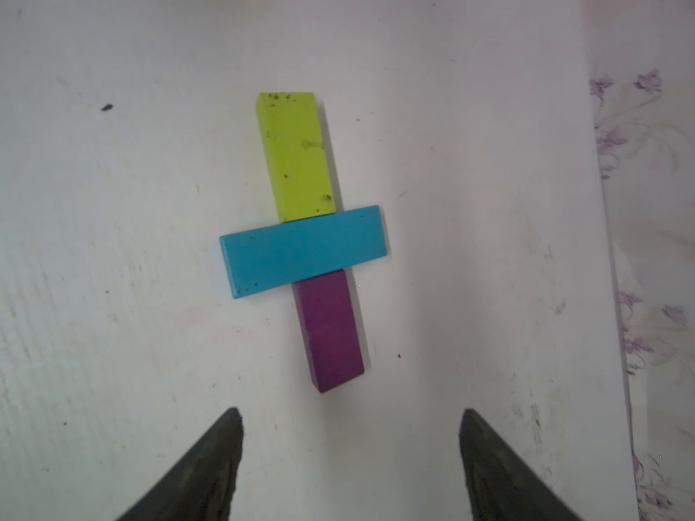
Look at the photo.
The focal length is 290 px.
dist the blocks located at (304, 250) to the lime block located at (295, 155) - 1.9 inches
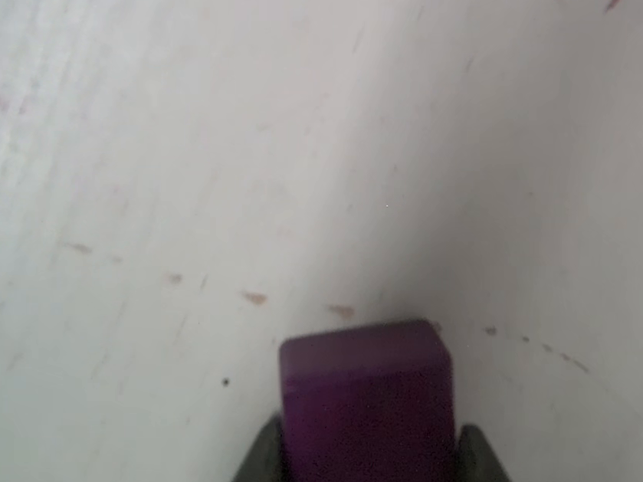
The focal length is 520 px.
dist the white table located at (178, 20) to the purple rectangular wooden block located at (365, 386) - 2.5 inches
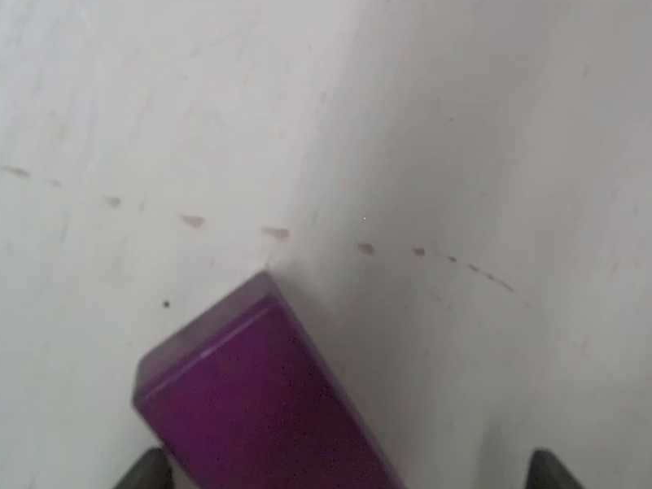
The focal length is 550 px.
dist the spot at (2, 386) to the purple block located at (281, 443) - 2.0 inches
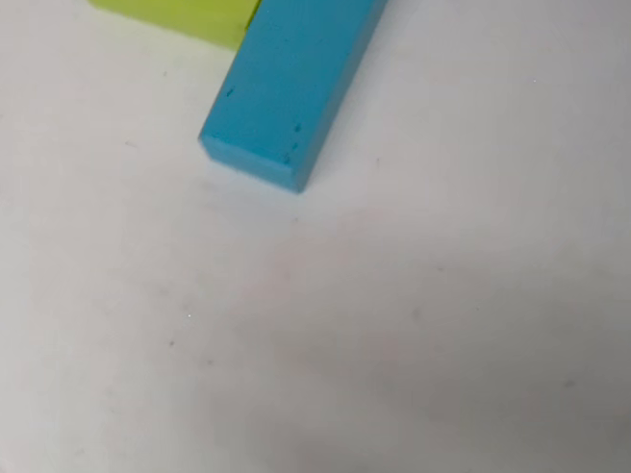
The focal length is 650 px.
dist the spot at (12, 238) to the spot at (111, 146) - 1.6 inches
